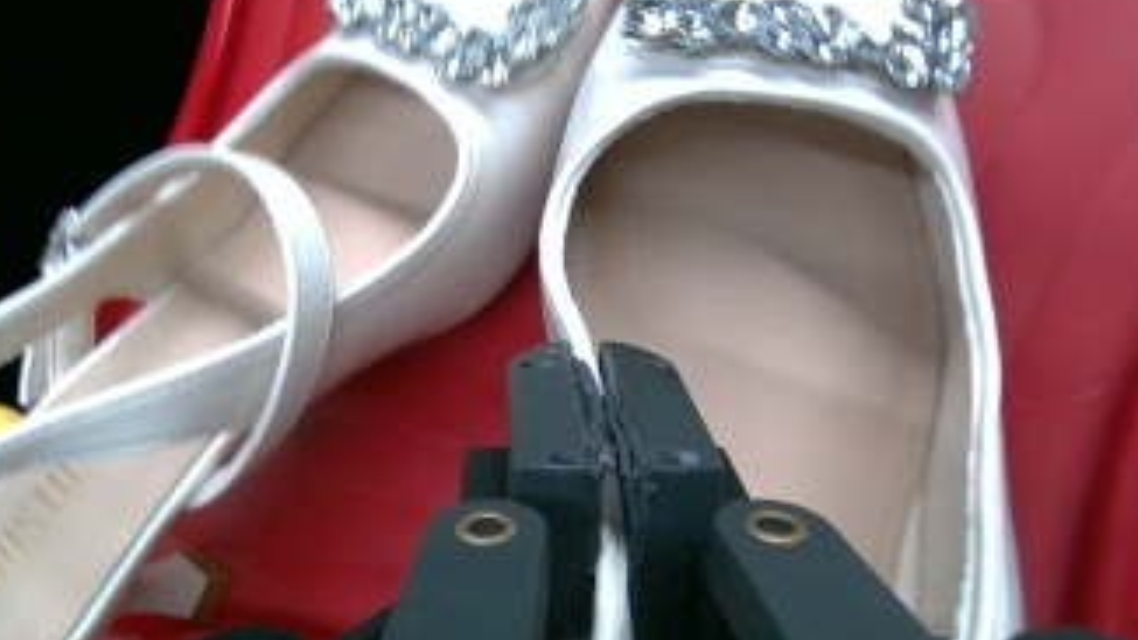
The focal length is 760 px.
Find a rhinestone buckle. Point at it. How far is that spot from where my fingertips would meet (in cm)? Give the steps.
Where the fingertips would meet: at (583, 411), depth ≈ 11.2 cm
Rhinestone buckle: at (915, 50), depth ≈ 12.3 cm
Forward = object depth - fingertip depth = 12.3 - 11.2 = 1.1 cm
Right of the fingertips ≈ 5.5 cm
Down from the fingertips ≈ -5.8 cm
Straight-line distance = √(forward² + right² + down²) = √(1.1² + 5.5² + (-5.8)²) = 8.1 cm
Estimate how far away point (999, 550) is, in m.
0.113
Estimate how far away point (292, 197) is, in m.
0.139
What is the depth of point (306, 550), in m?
0.206
